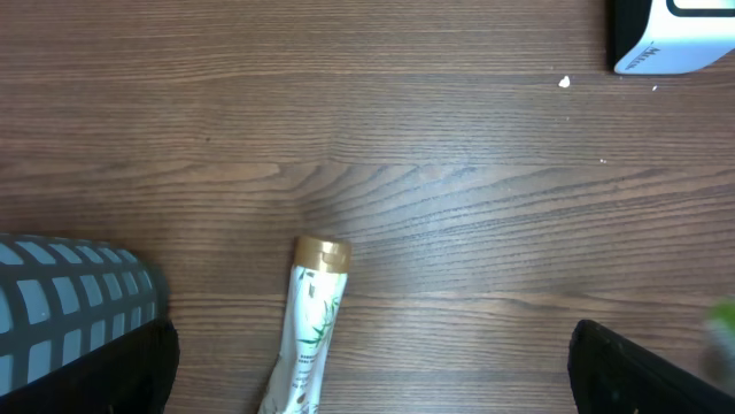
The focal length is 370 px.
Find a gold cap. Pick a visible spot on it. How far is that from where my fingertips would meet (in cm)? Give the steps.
Where the fingertips would meet: at (366, 340), depth ≈ 9.5 cm
Gold cap: at (322, 254), depth ≈ 30.3 cm
Forward = object depth − fingertip depth = 30.3 − 9.5 = 20.8 cm
Right of the fingertips ≈ -3.8 cm
Down from the fingertips ≈ 0.4 cm
Distance = √(forward² + right² + down²) = √(20.8² + (-3.8)² + 0.4²) = 21.1 cm
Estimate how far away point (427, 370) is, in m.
0.345
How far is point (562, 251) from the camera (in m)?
0.353
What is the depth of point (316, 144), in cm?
35.7
